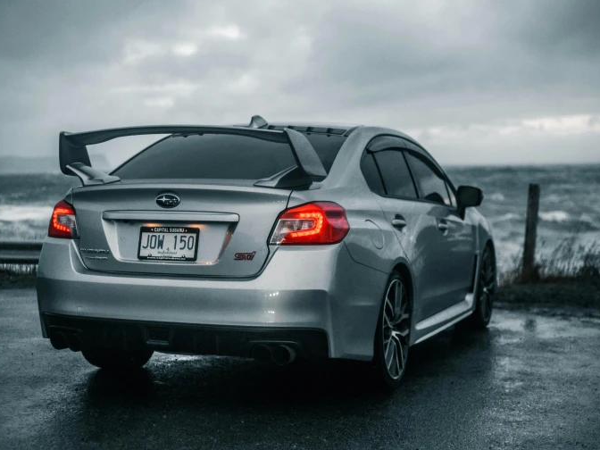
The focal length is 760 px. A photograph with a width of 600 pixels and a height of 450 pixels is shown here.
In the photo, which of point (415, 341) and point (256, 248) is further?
point (415, 341)

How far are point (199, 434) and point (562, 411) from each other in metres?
2.21

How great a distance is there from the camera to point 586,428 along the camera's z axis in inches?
165

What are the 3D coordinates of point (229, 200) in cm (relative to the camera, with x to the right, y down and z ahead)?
(-38, -13, 405)

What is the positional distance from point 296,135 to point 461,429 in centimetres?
185

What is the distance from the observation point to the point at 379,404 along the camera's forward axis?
4.63 m

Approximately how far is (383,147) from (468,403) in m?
1.85

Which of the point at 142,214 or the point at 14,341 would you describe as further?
the point at 14,341

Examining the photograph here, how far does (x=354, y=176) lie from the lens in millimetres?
4680

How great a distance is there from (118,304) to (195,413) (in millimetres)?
757

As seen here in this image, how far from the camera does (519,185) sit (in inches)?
2410

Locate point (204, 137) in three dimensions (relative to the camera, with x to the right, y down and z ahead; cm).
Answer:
(-65, -60, 516)

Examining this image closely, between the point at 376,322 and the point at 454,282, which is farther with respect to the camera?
the point at 454,282

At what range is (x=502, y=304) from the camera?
10.0 m

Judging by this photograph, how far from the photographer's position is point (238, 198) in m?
4.05

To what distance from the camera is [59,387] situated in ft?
15.7

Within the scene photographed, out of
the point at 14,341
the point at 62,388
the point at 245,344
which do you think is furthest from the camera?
the point at 14,341

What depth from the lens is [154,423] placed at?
13.3 feet

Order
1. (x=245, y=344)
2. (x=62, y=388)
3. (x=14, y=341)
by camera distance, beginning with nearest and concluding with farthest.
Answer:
(x=245, y=344)
(x=62, y=388)
(x=14, y=341)

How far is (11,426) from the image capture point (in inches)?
154

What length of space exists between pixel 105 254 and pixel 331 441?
1.60 metres

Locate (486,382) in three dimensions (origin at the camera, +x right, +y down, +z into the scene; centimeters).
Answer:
(131, 111, 532)

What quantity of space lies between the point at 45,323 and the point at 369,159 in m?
2.28
